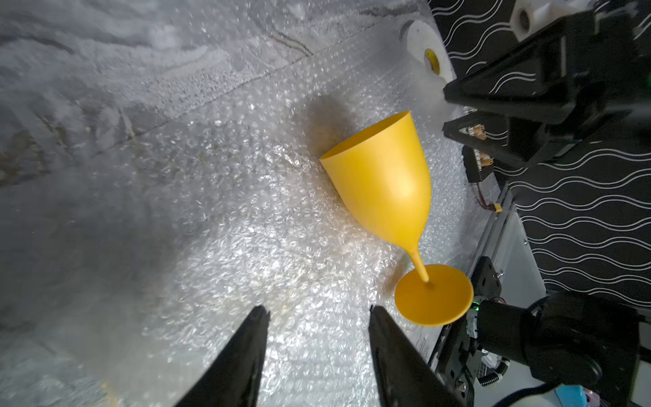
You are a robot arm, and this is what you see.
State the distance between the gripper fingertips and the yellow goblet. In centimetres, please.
11.1 centimeters
